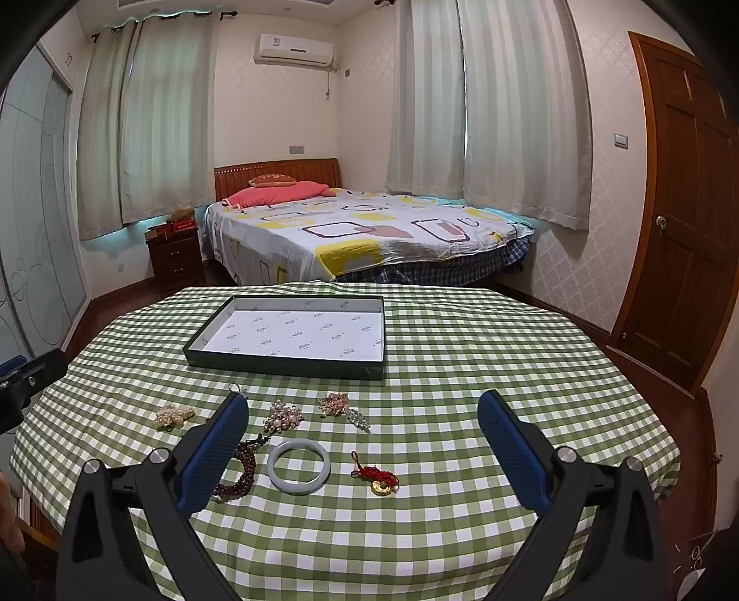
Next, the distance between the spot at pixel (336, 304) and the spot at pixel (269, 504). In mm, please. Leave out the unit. 406
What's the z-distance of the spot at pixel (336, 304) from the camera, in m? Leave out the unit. 0.57
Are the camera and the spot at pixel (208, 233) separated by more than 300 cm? no
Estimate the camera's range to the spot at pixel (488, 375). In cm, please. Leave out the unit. 40
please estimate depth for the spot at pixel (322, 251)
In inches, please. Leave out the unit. 30
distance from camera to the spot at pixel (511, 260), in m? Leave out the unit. 1.40
